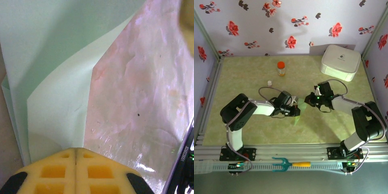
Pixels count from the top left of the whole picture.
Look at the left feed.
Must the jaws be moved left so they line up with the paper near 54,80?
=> Yes.
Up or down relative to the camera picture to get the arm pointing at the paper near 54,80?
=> Up.
